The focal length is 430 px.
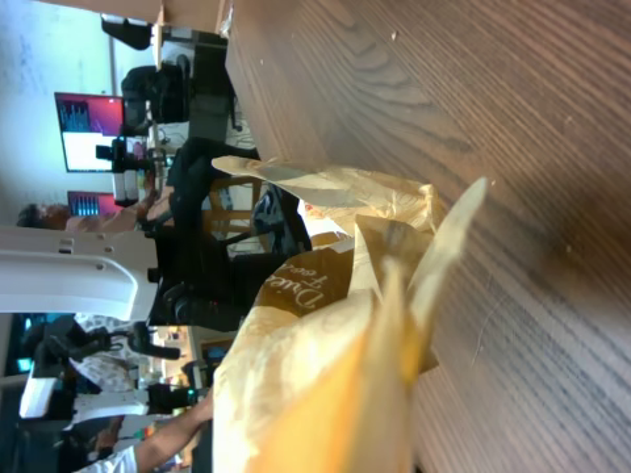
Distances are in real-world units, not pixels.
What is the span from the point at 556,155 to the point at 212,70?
3748 mm

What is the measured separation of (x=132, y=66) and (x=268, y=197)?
3.78 m

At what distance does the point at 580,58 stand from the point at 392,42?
0.16 m

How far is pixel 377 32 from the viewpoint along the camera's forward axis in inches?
13.24

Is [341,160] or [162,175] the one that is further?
[162,175]

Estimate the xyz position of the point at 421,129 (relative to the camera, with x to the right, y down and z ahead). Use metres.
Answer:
(0.073, -0.074, 0.291)

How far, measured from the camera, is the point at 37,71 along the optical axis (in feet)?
11.21

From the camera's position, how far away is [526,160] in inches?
8.34

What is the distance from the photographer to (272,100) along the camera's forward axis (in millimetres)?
590

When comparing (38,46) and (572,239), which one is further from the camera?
(38,46)

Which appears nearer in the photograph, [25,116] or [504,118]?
[504,118]

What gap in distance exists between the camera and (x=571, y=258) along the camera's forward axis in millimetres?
191

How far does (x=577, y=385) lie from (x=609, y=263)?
0.194 ft

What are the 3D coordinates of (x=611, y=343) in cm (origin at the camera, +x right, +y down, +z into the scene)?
(12.6, 4.5, 17.5)

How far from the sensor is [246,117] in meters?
0.73

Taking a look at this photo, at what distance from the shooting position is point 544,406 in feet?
0.28

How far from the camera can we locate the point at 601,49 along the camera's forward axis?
0.575 feet
